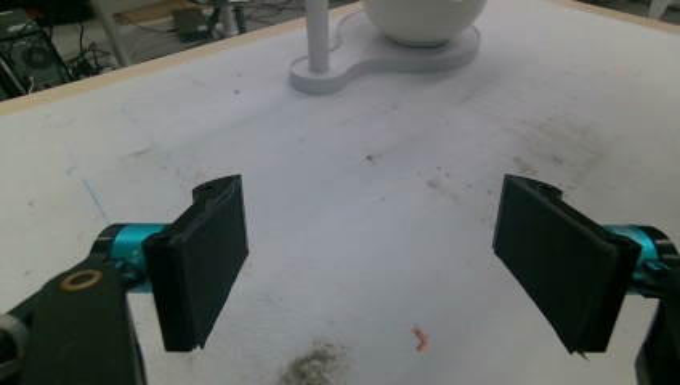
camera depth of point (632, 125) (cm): 31.0
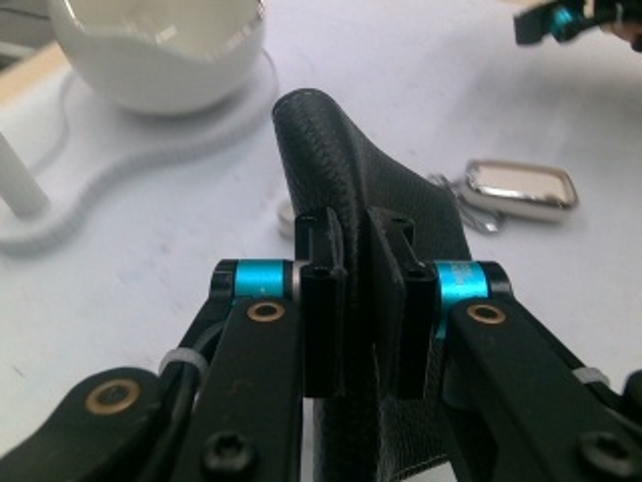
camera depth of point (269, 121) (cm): 33.7
